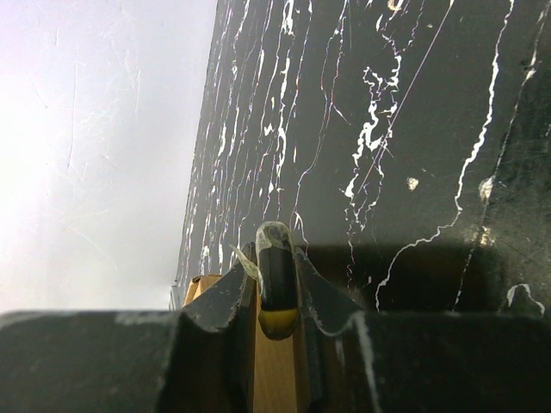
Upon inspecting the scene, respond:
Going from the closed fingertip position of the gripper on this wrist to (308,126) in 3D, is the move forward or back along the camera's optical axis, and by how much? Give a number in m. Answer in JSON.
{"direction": "forward", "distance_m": 0.044}

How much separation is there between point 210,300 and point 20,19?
0.701 m

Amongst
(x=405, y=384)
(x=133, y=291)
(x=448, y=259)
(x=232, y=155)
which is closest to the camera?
(x=405, y=384)

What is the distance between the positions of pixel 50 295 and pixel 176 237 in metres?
0.262

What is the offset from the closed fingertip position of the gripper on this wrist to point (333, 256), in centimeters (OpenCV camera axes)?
(2.7, 0.2, 0.5)

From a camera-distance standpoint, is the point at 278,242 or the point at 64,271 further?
the point at 64,271

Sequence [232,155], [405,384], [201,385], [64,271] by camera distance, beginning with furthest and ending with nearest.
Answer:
1. [64,271]
2. [232,155]
3. [201,385]
4. [405,384]

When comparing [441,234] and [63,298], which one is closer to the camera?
[441,234]

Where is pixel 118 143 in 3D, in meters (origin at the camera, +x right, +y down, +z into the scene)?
(-0.304, -0.127, 0.635)

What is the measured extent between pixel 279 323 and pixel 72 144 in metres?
0.652

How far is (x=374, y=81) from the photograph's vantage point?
0.140m

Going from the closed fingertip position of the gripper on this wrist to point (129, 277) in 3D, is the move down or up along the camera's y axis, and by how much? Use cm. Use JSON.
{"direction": "down", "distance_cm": 12.1}

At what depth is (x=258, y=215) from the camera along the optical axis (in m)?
0.257

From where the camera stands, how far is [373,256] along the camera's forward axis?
0.128 meters

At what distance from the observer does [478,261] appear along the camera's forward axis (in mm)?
89

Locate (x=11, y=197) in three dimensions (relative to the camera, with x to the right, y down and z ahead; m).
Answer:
(-0.478, -0.023, 0.596)

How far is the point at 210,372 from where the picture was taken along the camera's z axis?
0.171 ft

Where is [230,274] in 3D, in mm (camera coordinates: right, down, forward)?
(-16, 20, 108)

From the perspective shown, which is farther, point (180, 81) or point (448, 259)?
point (180, 81)

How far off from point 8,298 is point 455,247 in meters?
0.789

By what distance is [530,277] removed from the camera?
0.250ft

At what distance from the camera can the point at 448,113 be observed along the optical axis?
10.3cm

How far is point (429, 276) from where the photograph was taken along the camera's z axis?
0.103 m

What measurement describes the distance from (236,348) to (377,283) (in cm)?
7.6

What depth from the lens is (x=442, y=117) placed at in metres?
0.105

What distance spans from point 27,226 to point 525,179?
2.452 ft

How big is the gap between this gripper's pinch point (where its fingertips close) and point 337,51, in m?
0.108
